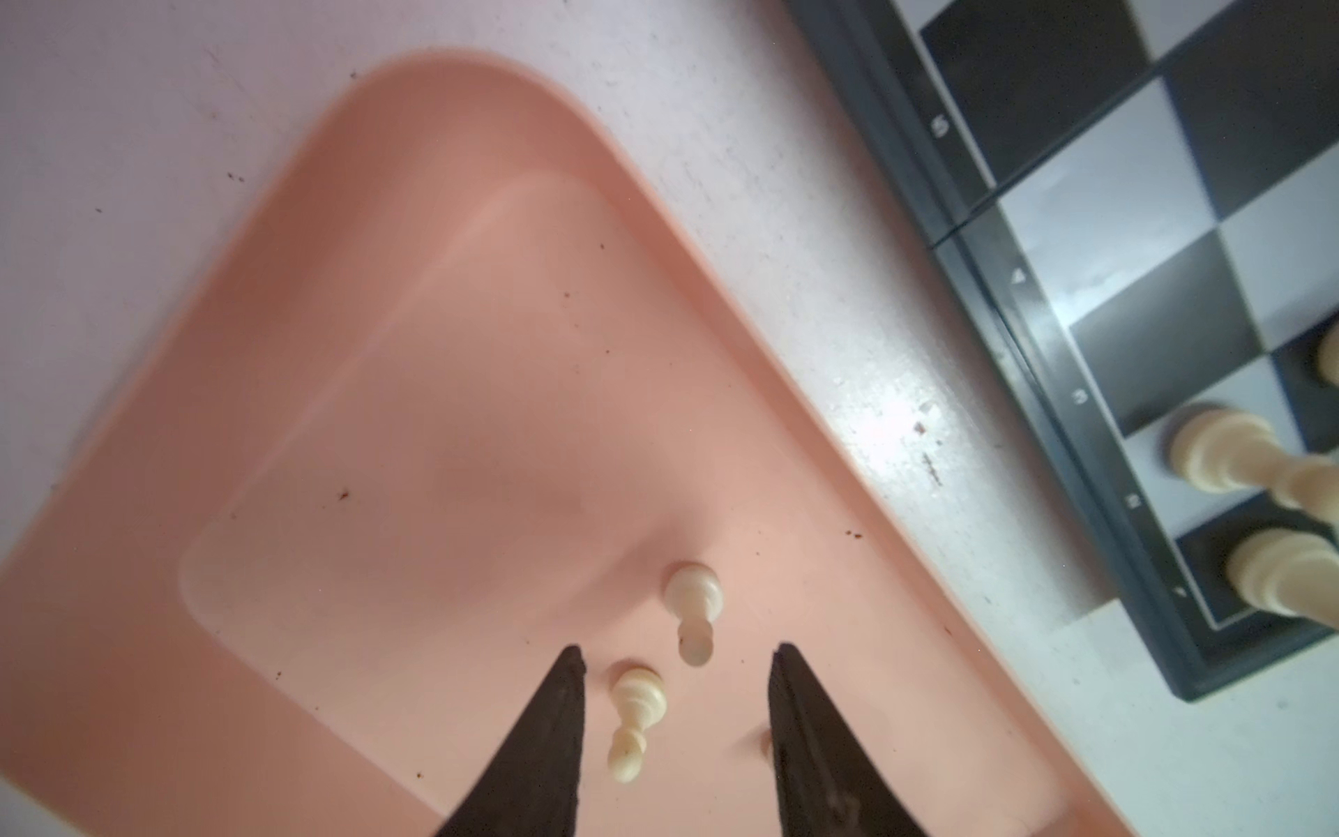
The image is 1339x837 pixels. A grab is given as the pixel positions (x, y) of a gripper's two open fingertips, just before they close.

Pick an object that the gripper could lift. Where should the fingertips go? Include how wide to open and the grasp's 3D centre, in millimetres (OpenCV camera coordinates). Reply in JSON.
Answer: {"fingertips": [[553, 655], [720, 737]], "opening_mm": 54, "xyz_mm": [-9, 75, 133]}

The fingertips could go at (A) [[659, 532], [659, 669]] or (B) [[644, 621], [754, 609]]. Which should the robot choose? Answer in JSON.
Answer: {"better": "B", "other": "slips"}

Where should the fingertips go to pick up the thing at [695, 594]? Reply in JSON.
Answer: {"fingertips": [[690, 670], [695, 534]]}

